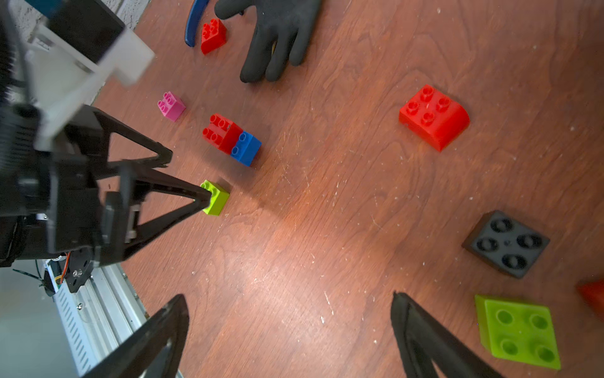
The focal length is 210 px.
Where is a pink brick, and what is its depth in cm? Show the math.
Position in the image: (171, 106)
Edges: (161, 99), (181, 114)
Span in pixels = √((181 - 161)² + (114 - 99)²) = 25 px
Physical span ≈ 4.0 cm
Depth = focal length × physical span / span in pixels = 210 × 4.0 / 25 = 33.6 cm
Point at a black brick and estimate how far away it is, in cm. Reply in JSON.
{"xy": [506, 244], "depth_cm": 14.8}
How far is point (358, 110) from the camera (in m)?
0.229
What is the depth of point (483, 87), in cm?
18.7
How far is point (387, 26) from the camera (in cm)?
23.5
